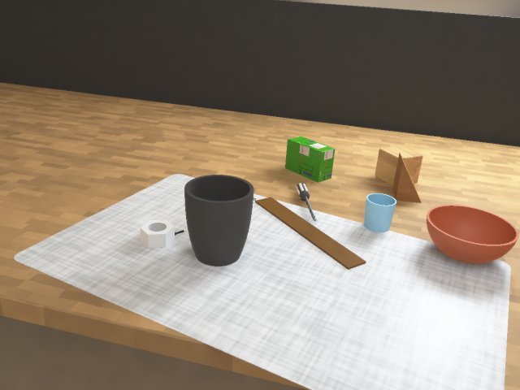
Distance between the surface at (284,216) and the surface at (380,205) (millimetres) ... 141 millimetres
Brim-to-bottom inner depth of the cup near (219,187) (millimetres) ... 87 millimetres
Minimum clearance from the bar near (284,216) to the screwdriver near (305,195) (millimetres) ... 6 millimetres
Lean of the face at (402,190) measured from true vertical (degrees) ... 1°
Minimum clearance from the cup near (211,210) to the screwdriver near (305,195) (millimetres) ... 126 millimetres
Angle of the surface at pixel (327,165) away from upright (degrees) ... 0°
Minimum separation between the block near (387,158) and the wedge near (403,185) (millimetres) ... 9 millimetres
